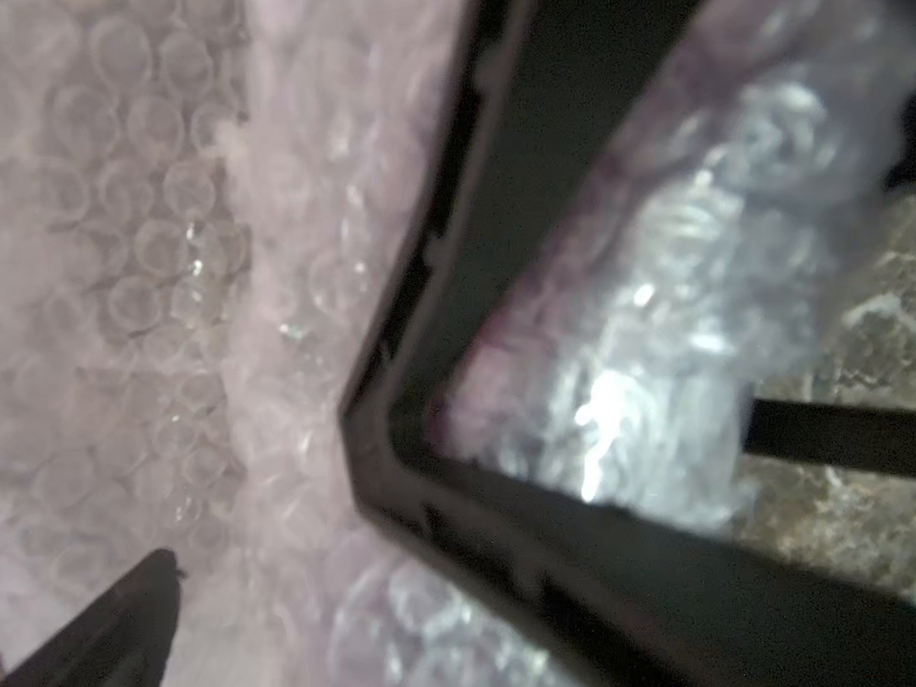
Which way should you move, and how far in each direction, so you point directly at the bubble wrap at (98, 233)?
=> left 6.2 centimetres and up 6.1 centimetres
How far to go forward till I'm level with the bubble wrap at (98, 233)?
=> roughly 3.1 centimetres
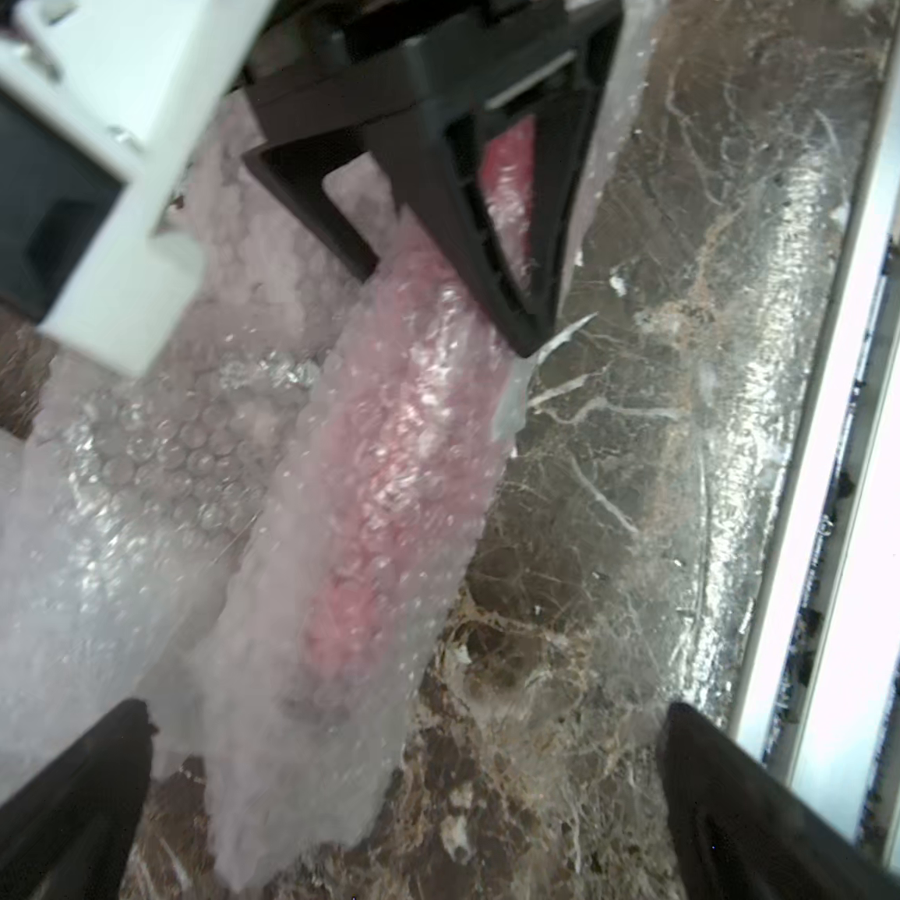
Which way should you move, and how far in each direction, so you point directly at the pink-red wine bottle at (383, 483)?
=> left 0.5 centimetres and up 0.9 centimetres
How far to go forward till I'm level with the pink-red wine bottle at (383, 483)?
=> roughly 6.4 centimetres
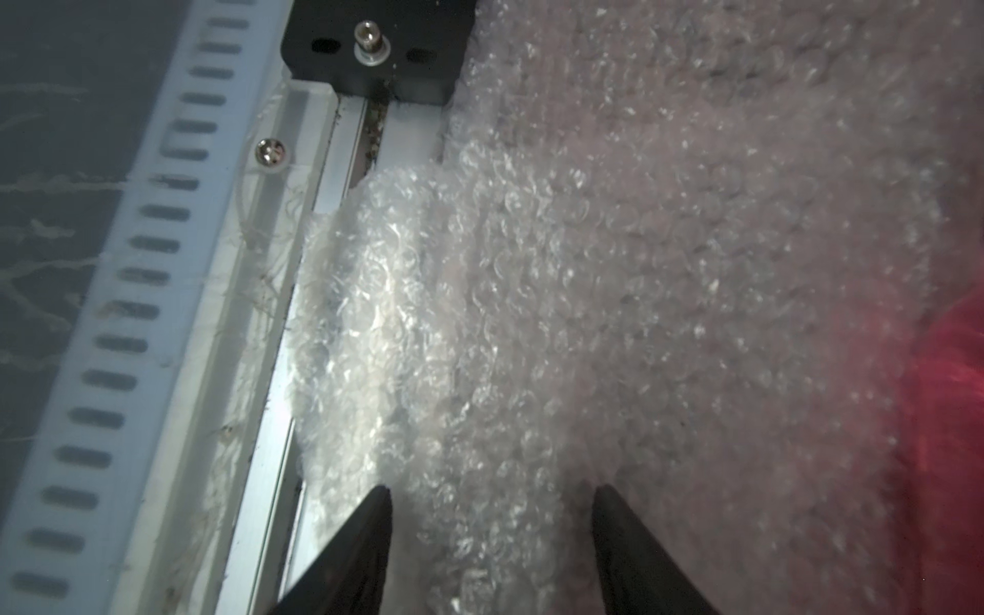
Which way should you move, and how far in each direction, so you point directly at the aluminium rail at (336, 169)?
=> left 5.6 centimetres and up 7.4 centimetres
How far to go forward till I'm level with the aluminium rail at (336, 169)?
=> roughly 6.9 centimetres
